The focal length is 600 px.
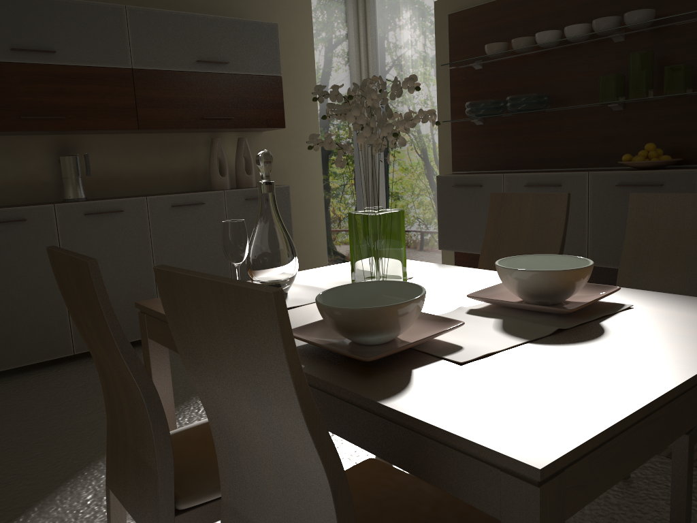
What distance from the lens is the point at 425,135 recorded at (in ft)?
17.2

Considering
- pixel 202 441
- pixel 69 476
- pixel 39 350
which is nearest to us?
pixel 202 441

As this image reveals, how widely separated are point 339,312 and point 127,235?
3.21 meters

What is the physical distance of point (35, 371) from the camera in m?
3.74

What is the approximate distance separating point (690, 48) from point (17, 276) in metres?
4.12

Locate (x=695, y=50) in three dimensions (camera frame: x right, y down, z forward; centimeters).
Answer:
(194, -117, 336)

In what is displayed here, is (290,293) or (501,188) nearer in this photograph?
(290,293)

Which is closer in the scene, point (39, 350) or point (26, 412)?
point (26, 412)

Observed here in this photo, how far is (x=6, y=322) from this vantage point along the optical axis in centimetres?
362

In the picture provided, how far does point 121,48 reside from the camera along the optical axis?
3885 mm

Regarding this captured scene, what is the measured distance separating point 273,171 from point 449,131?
58.6 inches

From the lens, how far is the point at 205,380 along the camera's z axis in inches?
40.8

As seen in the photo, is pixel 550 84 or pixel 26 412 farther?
pixel 550 84

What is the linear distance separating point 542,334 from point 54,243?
11.0ft

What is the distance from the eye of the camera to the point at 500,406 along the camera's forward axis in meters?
0.93

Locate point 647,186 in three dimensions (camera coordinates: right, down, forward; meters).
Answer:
(1.66, -0.41, 3.34)

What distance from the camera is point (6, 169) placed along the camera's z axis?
3844mm

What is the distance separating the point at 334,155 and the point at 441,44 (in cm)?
139

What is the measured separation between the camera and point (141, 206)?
13.3ft

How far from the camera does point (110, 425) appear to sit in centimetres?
152

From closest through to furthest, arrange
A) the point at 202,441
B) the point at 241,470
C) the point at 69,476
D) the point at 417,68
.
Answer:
the point at 241,470 → the point at 202,441 → the point at 69,476 → the point at 417,68

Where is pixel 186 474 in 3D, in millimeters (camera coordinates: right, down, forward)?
(-375, 495, 1400)

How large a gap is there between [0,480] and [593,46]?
3946 mm
